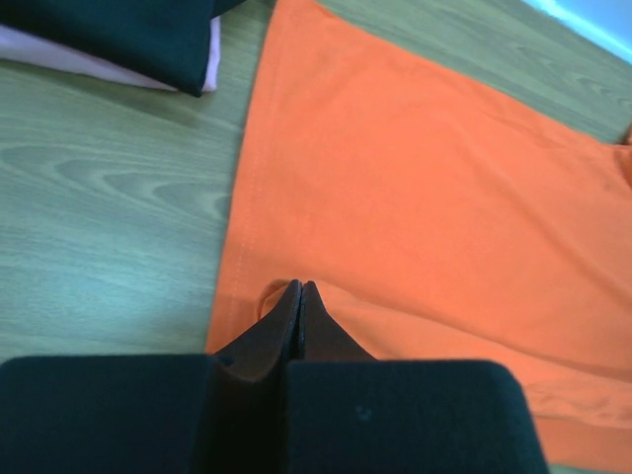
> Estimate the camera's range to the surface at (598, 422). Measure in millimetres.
314 mm
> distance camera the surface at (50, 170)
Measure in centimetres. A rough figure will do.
21 cm
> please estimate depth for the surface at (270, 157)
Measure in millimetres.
260 mm
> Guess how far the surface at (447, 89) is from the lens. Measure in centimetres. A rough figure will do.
34 cm
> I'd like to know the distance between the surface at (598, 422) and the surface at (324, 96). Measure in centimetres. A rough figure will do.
34 cm
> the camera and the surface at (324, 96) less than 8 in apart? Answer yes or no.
no
